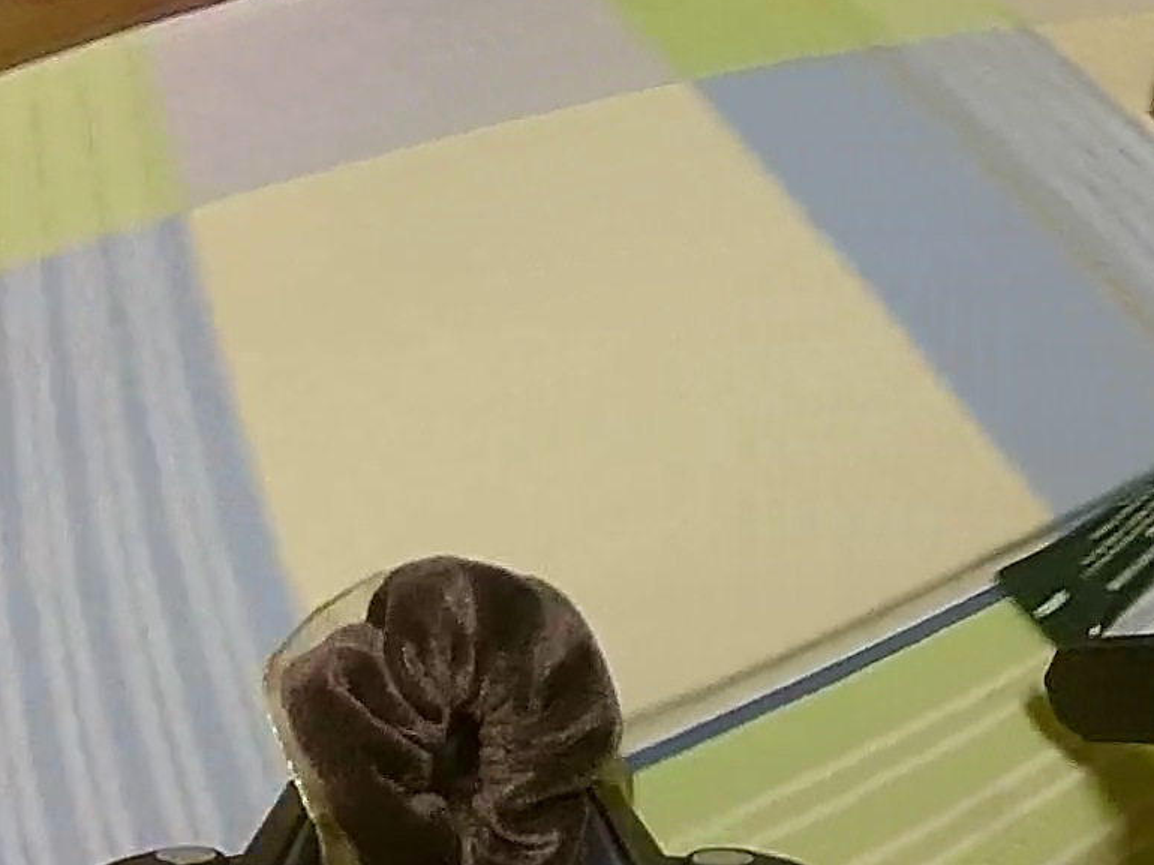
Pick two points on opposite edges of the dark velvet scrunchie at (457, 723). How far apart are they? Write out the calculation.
Actual span ≈ 4.2 cm
Opposite edges: (359, 855), (595, 641)
Span in pixels = √((595 − 359)² + (855 − 641)²) = 319 px
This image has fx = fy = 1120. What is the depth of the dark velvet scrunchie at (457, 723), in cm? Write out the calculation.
Distance = focal length × actual span / span in pixels = 1120 × 4.2 / 319 = 14.7 cm
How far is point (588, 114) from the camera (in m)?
0.287
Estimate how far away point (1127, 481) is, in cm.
21.1
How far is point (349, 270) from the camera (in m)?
0.251
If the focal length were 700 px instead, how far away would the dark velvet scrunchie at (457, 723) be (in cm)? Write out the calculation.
Distance = focal length × actual span / span in pixels = 700 × 4.2 / 319 = 9.2 cm
